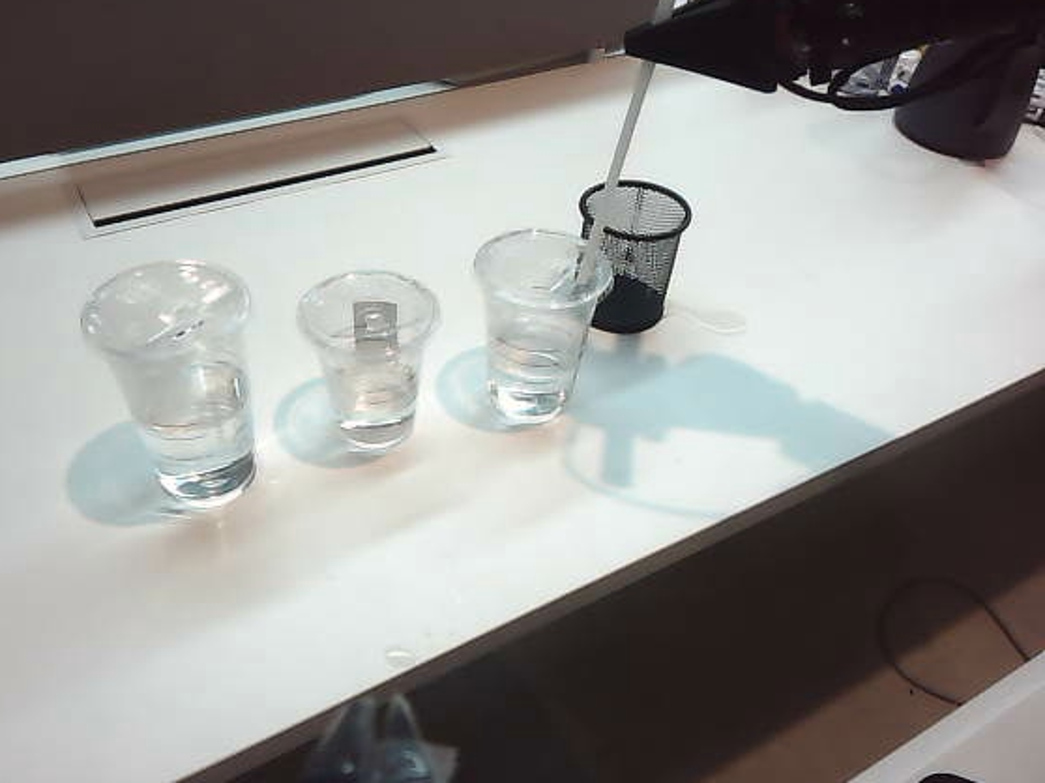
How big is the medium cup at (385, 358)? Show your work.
True span: about 12.0 cm
Opposite edges: (352, 272), (411, 426)
Span in pixels = sqrt((411 - 352)^2 + (426 - 272)^2) = 165 px
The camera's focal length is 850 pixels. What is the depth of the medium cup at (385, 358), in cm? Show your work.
Distance from the camera = focal length * true span / span in pixels = 850 * 12.0 / 165 = 61.8 cm
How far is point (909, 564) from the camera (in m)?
1.39
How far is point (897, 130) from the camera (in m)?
1.05
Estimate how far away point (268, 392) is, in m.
0.67
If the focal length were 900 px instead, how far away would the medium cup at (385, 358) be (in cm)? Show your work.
Distance from the camera = focal length * true span / span in pixels = 900 * 12.0 / 165 = 65.5 cm
